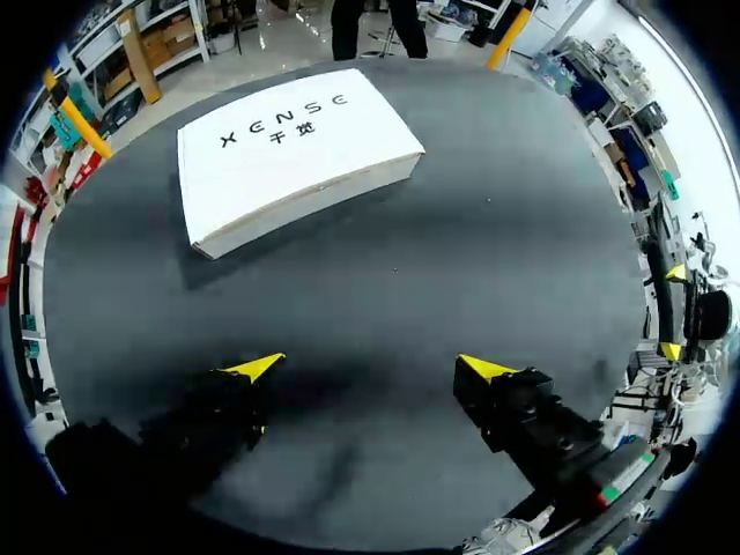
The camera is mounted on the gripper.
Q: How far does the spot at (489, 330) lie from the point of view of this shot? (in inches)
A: That's 8.1 in.
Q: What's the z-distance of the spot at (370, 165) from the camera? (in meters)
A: 0.162 m or so.
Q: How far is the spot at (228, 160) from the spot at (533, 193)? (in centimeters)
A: I get 33.7 cm.
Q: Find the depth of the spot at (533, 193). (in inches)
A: 10.1 in or so.
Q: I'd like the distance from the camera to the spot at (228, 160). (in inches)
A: I'd say 5.7 in.
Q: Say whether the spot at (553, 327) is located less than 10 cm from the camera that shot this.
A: No.
